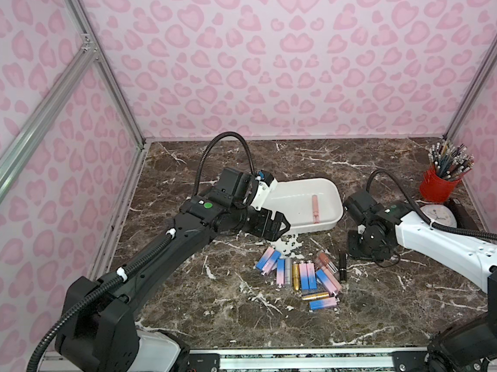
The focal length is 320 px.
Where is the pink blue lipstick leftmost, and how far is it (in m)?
(270, 256), 0.920 m
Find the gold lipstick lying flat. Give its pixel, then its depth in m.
(308, 297), 0.855 m
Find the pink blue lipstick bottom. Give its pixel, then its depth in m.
(328, 302), 0.838 m
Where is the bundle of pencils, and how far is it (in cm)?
(453, 160), 92.4 cm
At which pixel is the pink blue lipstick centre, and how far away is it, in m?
(307, 273), 0.886 m
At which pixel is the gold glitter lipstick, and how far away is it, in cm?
(295, 265), 90.9 cm
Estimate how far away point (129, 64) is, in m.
1.033
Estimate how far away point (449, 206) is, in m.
1.016
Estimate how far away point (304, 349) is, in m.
0.796
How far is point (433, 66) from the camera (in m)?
1.050
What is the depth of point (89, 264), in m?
0.973
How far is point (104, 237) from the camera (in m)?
1.036
